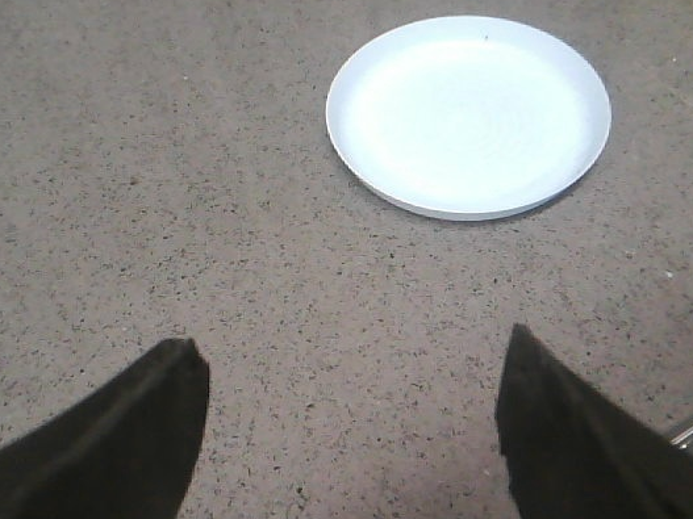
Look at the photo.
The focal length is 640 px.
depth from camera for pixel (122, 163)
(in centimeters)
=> around 44.3 cm
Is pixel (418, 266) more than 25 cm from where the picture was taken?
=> yep
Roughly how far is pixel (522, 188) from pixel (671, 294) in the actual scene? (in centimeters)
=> around 10.2 cm
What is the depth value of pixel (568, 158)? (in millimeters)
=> around 402 mm
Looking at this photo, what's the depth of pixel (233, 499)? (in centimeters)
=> around 31.1 cm
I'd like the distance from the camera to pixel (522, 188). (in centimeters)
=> around 39.5 cm
